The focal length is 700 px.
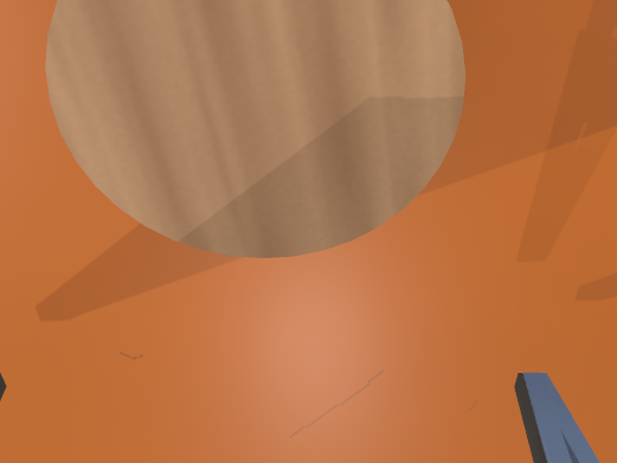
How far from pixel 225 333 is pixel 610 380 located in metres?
0.083

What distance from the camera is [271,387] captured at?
0.149m

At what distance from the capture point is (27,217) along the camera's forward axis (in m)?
0.119

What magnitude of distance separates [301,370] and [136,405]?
0.121ft

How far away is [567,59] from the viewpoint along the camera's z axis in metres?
0.102

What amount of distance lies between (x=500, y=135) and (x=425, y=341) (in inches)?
1.92

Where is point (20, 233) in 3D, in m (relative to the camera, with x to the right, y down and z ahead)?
(-0.049, 0.000, 0.121)

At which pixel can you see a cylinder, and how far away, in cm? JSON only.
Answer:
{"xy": [256, 88], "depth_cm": 7.7}

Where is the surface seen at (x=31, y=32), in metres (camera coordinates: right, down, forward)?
(-0.038, -0.028, 0.098)

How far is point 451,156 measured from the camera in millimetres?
113

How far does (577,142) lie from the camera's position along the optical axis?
0.111m

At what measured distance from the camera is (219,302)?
0.132 m

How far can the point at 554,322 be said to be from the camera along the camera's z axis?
0.138 m

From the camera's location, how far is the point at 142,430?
0.158 metres
